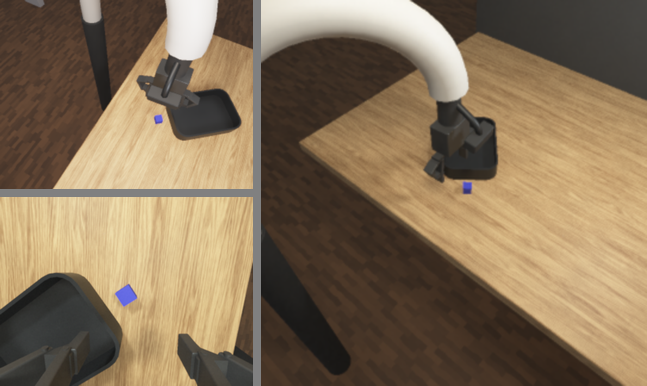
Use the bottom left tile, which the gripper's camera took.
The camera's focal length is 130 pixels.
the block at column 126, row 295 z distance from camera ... 159 millimetres
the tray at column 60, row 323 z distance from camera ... 188 millimetres
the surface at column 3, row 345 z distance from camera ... 199 millimetres
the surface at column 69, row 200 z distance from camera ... 166 millimetres
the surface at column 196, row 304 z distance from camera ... 174 millimetres
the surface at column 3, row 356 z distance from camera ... 202 millimetres
